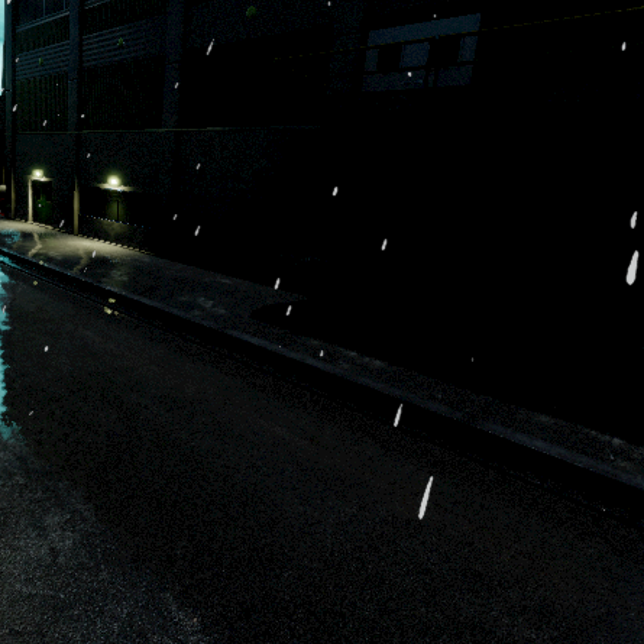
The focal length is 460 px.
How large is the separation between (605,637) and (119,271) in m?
15.4

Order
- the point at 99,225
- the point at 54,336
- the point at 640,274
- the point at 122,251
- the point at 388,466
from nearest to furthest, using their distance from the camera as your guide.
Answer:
the point at 388,466, the point at 54,336, the point at 640,274, the point at 122,251, the point at 99,225

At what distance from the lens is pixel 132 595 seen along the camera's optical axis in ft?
11.5

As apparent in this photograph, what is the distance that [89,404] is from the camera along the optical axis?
20.2ft

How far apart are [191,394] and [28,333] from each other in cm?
402

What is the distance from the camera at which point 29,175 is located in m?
25.4

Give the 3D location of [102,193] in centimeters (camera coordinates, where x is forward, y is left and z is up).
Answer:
(2128, 1060, 627)

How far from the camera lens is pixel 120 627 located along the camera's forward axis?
3.26 m

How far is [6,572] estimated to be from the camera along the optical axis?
138 inches

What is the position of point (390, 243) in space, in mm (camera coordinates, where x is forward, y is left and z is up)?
(12815, -1875, 2221)

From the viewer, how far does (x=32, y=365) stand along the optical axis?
7115 millimetres

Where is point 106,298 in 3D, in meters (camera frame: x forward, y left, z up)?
(11.35, 5.43, 0.62)

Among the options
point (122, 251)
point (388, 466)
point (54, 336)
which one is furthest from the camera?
point (122, 251)

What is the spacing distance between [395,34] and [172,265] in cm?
1079

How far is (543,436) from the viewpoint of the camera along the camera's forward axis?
24.8ft

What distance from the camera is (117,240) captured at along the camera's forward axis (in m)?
20.7

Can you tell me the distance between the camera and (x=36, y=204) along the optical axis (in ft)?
84.0

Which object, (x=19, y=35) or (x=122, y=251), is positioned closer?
(x=122, y=251)

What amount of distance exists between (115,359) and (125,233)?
1445 centimetres

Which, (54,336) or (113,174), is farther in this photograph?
(113,174)

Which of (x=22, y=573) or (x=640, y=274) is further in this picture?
(x=640, y=274)

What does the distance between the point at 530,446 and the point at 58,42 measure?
27.5 m

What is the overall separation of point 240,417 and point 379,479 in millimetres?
2057
